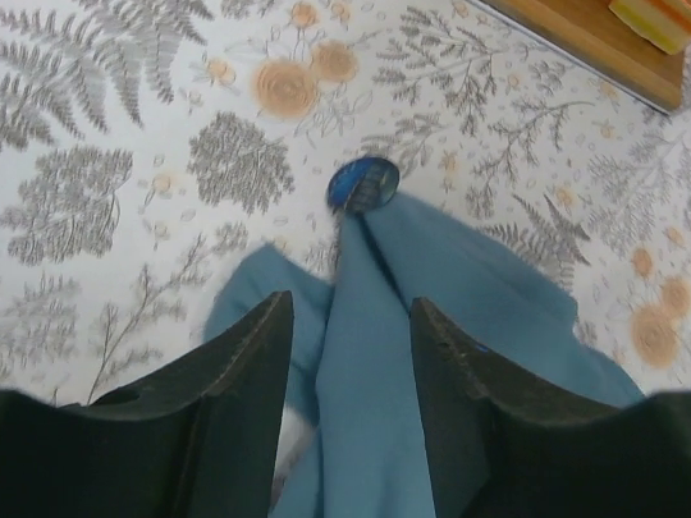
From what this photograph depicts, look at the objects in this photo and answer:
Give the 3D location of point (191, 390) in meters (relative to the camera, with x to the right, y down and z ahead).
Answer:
(-0.024, 0.020, 0.079)

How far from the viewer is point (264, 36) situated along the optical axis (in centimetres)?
31.4

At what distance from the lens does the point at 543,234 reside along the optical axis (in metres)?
0.350

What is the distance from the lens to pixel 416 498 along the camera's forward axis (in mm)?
240

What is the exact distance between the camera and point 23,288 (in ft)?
0.804

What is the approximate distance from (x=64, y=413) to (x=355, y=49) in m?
0.332

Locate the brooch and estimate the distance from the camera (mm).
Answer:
[361,187], 292 mm

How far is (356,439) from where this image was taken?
0.798 ft

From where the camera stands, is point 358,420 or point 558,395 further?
point 358,420

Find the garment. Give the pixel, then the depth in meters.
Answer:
[378,368], 0.254 meters

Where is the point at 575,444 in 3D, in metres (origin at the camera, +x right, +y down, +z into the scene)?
(0.020, 0.017, 0.044)

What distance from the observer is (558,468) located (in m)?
0.049

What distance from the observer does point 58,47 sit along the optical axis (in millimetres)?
273

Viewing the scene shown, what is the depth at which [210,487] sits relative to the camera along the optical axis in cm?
7.1

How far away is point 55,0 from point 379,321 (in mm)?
254

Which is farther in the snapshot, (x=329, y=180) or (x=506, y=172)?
(x=506, y=172)

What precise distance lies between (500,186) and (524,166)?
0.027 m

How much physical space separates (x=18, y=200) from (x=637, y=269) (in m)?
0.405

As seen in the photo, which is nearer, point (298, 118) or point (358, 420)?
point (358, 420)
